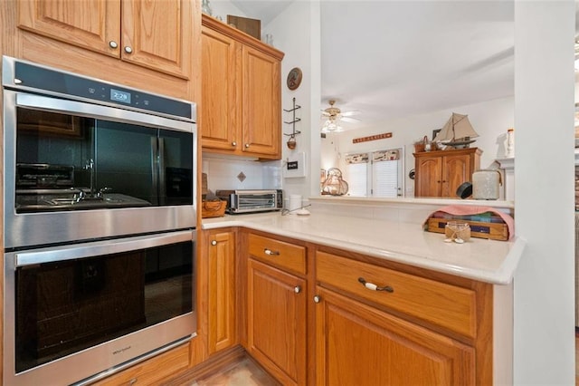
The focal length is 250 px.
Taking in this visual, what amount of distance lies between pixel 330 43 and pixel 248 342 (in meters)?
2.95

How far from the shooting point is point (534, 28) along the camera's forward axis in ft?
2.99

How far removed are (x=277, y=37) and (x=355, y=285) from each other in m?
2.24

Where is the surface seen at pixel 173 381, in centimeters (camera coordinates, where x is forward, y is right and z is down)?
(135, -62, 101)

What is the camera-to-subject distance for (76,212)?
40.4 inches

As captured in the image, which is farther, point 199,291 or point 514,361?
point 199,291

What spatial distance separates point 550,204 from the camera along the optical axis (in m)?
0.89

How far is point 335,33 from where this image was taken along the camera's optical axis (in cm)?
262

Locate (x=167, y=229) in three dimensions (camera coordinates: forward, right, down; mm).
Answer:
(1284, -620, 187)

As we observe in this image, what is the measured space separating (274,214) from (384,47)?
94.2 inches

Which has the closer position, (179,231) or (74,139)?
(74,139)

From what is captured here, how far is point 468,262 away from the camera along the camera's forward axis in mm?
683

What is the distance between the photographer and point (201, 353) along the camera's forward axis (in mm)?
1393

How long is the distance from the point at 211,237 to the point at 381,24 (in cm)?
255

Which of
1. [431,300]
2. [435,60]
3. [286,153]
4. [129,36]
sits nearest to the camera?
[431,300]

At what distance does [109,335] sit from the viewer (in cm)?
111

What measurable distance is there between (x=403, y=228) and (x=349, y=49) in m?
2.49

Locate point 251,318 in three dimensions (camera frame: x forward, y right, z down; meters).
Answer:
(1.46, -0.22, 0.73)

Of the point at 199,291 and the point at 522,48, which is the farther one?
the point at 199,291

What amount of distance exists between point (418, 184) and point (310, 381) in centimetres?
482

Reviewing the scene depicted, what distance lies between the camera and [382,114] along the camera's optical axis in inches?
225

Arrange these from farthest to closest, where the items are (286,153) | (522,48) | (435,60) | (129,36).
(435,60) → (286,153) → (129,36) → (522,48)

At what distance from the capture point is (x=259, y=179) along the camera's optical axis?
2.37m
